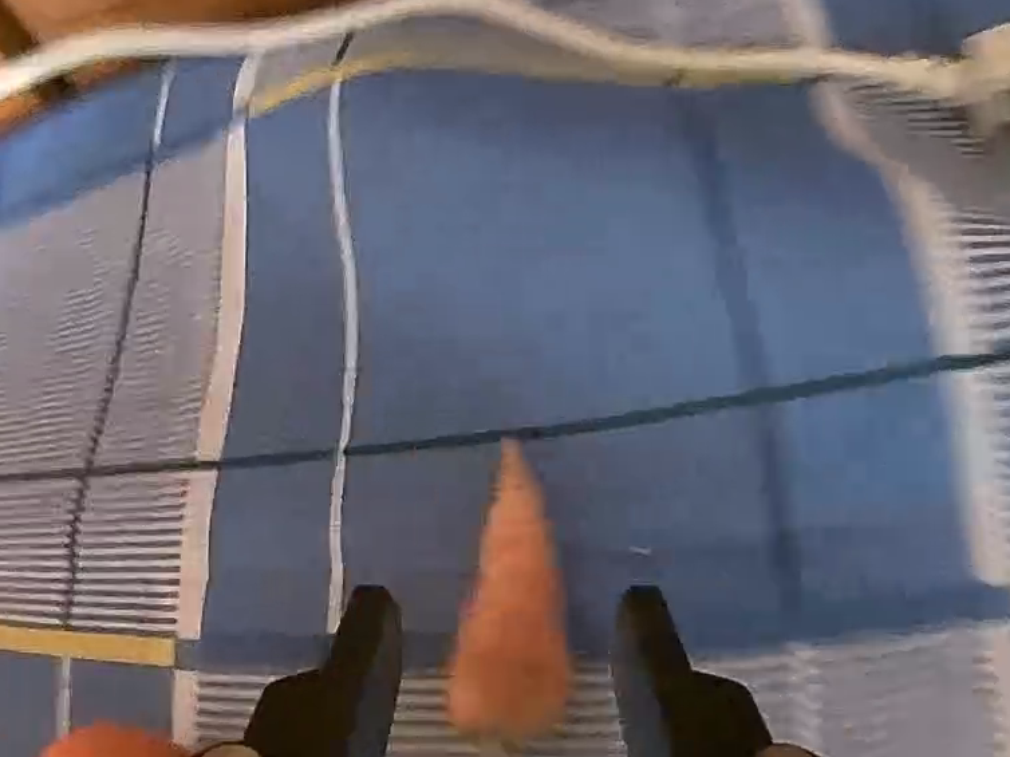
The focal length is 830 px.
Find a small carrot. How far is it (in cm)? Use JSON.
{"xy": [511, 671], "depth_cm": 14.5}
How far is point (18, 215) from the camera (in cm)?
26.8
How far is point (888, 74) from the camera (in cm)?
17.4
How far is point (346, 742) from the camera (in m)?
0.083
